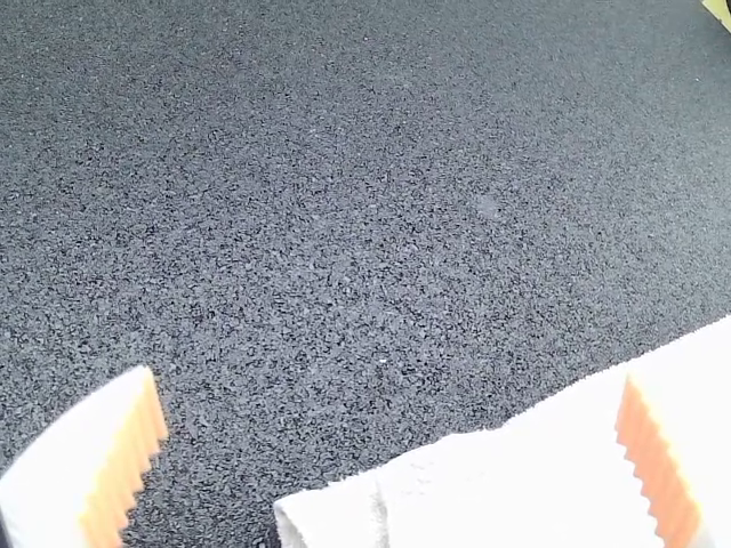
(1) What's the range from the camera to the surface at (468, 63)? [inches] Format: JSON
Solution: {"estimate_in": 14.3}
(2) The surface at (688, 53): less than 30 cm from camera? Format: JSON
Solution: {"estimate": false}
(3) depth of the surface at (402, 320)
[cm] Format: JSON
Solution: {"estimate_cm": 24.5}
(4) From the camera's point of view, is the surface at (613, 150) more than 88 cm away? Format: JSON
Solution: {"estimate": false}
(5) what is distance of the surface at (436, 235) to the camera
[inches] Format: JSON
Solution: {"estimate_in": 10.8}
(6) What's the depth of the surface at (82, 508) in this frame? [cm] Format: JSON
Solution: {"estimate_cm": 7.8}
